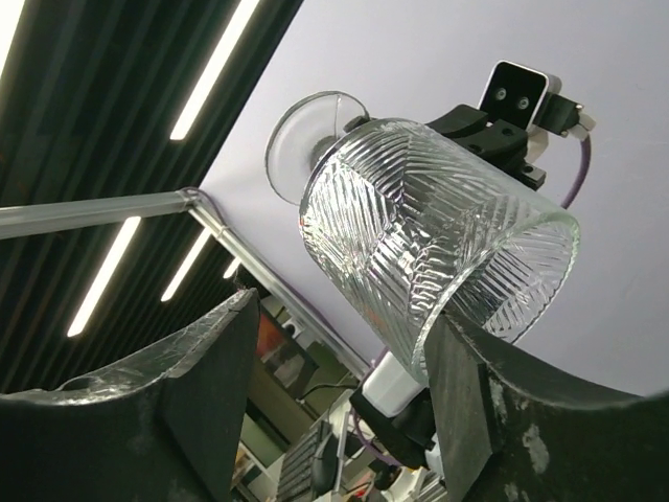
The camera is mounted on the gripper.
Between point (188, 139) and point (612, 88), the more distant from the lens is point (188, 139).
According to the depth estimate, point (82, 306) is 3.14 metres from the camera.
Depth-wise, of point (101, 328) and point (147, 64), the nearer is point (147, 64).
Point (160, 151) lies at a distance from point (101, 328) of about 1.83 metres.
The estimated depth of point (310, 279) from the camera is 0.88 metres.
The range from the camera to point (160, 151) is 2.41 metres.
